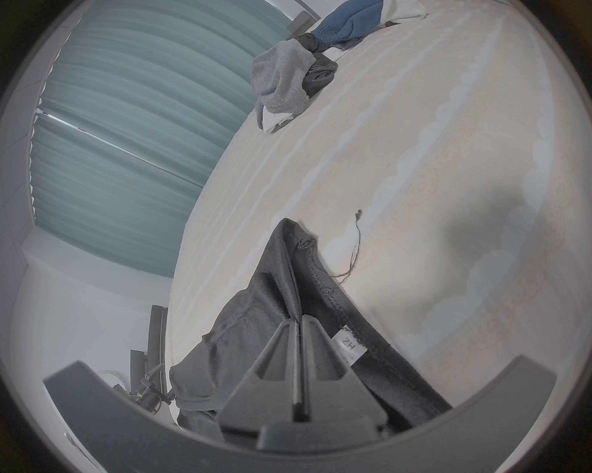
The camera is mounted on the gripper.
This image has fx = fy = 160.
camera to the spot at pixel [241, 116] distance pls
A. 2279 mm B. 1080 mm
B
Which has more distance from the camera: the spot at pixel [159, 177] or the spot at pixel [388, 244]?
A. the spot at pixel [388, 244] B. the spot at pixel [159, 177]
B
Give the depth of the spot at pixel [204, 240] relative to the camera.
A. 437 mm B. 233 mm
A
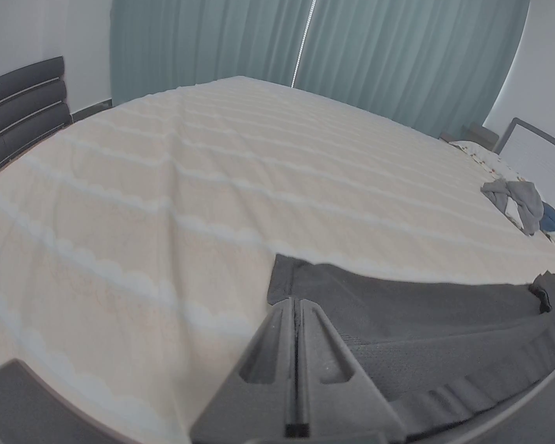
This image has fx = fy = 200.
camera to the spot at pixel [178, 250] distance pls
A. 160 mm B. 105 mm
A
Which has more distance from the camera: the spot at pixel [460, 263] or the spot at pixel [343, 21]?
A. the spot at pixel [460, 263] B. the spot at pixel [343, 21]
B
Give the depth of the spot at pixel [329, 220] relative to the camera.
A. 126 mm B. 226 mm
B
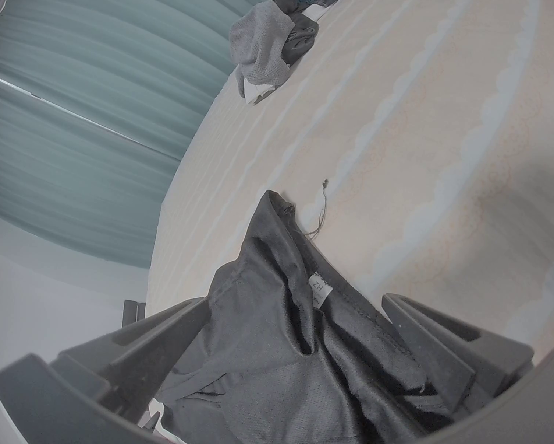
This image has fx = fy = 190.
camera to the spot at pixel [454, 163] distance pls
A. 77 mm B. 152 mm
A
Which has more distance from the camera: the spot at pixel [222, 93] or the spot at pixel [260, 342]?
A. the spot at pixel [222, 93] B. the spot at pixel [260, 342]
A
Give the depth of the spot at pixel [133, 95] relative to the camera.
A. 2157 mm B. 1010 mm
B
